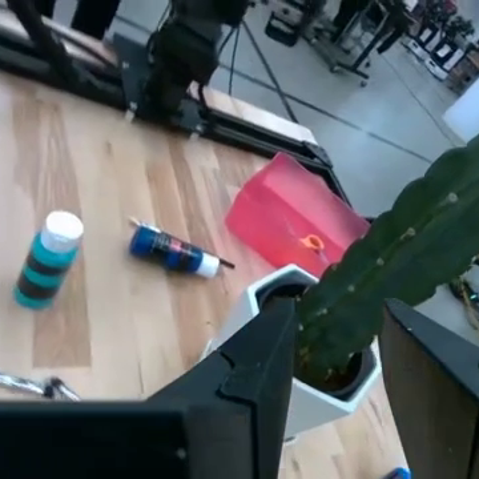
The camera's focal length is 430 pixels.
Should a planner that only sees the right half of the picture be able to grasp the white cap near (61,233)?
Answer:
no
Measured horizontally, which side edge of the photo is a longer distance from the white cap near (61,233): left or right?
Answer:
right
